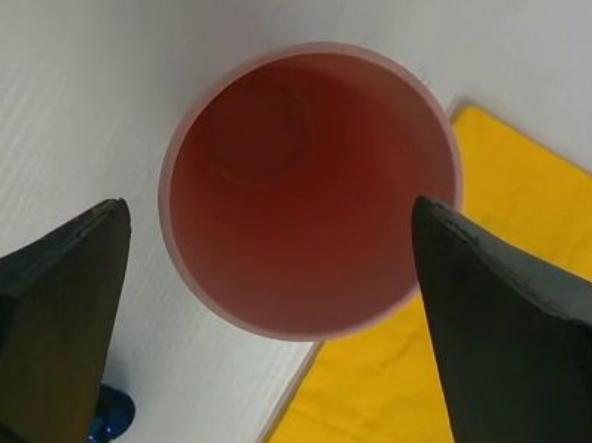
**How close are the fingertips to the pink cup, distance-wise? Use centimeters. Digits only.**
14.1

